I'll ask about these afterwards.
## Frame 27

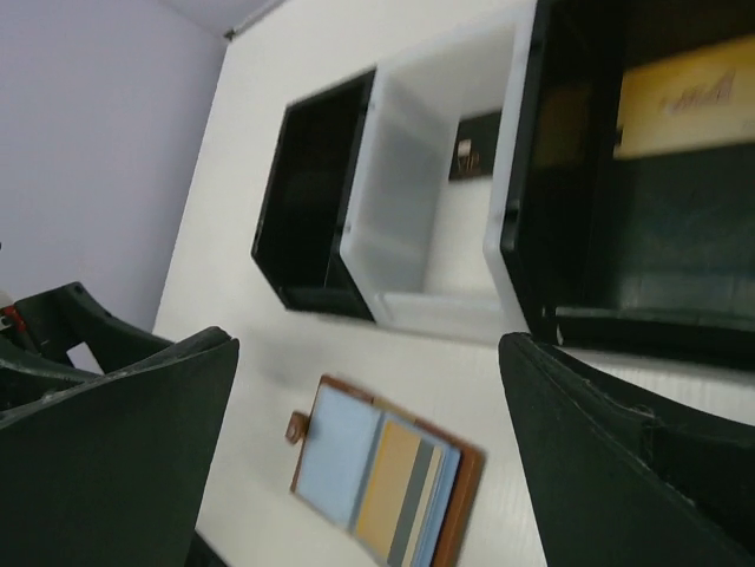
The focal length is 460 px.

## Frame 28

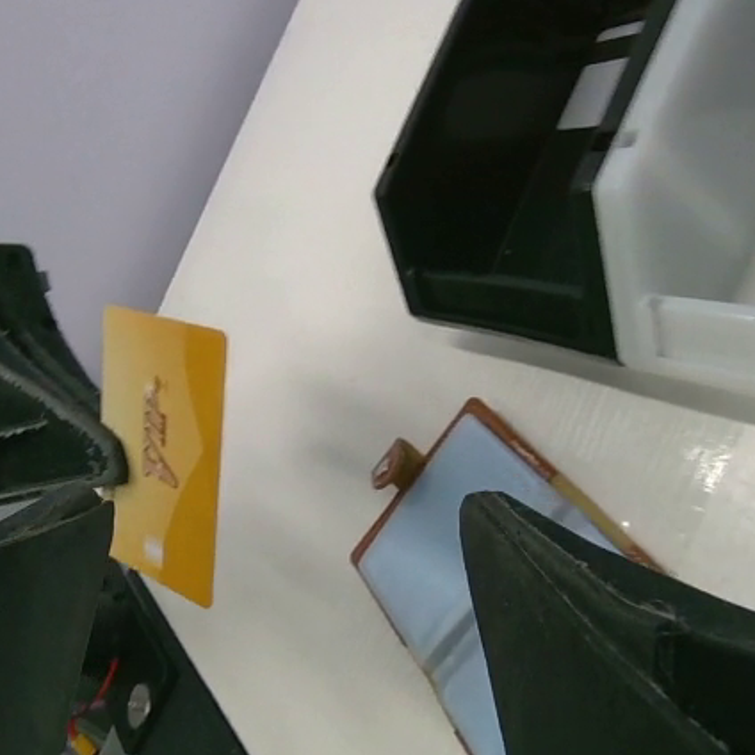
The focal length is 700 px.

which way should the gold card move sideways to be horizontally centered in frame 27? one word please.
left
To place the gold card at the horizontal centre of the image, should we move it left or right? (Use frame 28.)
right
